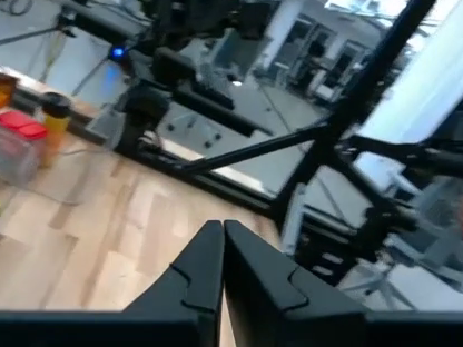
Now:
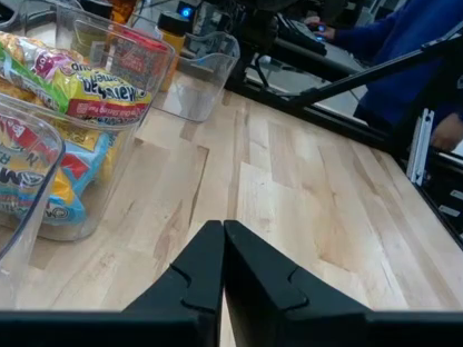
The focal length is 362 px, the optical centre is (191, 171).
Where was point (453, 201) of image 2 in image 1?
[325, 263]
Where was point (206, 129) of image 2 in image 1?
[82, 211]
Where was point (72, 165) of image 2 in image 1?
out of view
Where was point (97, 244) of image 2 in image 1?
out of view
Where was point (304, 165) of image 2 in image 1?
[176, 245]
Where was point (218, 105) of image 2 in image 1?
[105, 178]
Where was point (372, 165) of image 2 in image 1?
hidden
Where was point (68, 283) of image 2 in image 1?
out of view
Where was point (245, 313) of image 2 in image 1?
on the gripper
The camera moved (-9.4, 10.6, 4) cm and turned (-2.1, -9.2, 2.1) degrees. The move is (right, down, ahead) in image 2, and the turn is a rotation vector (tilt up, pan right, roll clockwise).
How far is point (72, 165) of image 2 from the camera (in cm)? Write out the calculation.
In image 1: out of view, so can't triangulate
Depth ≈ 26.4 cm
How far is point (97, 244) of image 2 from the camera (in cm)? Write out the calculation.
In image 1: out of view, so can't triangulate
Depth ≈ 27.3 cm
